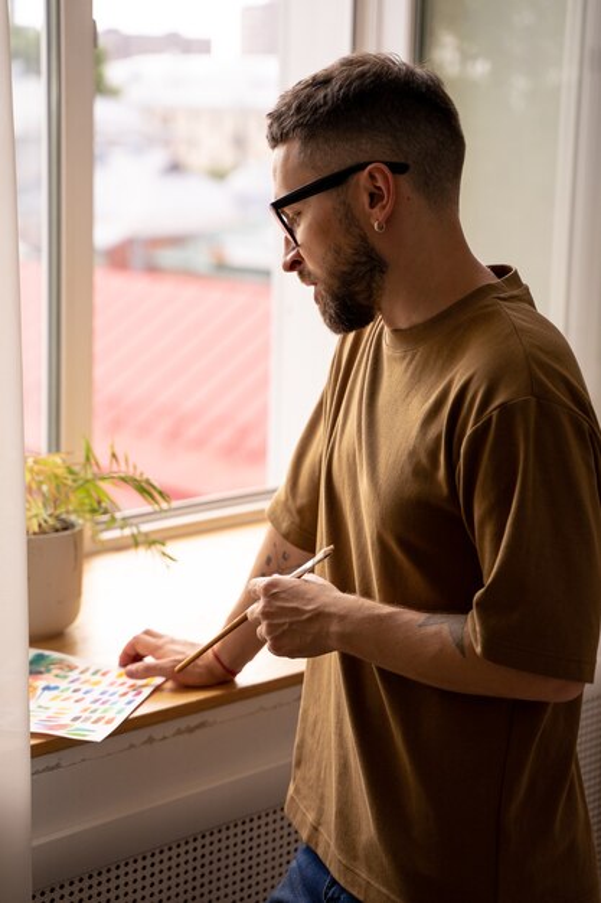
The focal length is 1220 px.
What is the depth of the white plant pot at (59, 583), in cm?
190.0
